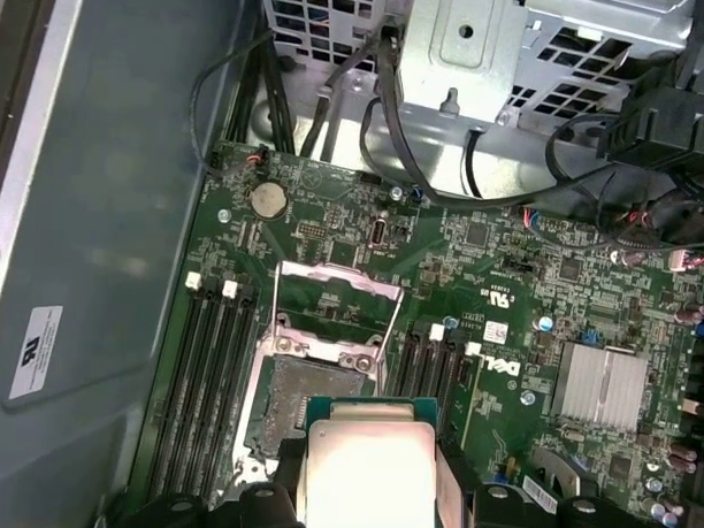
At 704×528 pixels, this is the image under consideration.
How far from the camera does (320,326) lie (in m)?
0.262

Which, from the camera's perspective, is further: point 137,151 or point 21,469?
point 137,151

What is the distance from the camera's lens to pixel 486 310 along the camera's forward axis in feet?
0.874

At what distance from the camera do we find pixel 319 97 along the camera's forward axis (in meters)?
0.290

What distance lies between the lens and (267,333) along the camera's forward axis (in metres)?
0.257

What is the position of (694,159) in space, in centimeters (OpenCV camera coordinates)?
(15.4, -4.7, 20.6)

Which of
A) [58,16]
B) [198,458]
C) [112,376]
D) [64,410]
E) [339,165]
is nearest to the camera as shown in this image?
[58,16]

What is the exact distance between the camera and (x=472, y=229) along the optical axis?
0.270 meters

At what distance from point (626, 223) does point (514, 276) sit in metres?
0.073

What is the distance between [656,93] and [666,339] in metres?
0.146

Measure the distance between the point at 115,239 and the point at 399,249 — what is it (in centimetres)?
14.9

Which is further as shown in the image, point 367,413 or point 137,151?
point 137,151

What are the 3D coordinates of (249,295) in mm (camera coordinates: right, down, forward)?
(-56, 17, 248)

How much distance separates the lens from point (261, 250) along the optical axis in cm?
26.4

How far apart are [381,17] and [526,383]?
0.212 m

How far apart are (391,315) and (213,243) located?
0.365 feet

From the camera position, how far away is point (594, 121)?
0.267m

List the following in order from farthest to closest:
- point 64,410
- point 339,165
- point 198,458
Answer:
point 339,165 → point 198,458 → point 64,410

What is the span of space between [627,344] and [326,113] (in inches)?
8.98

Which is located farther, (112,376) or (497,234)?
(497,234)

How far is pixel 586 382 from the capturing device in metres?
0.254

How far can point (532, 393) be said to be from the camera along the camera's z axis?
0.262 m

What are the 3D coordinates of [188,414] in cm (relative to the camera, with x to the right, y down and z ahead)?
(-9.2, 8.4, 25.2)
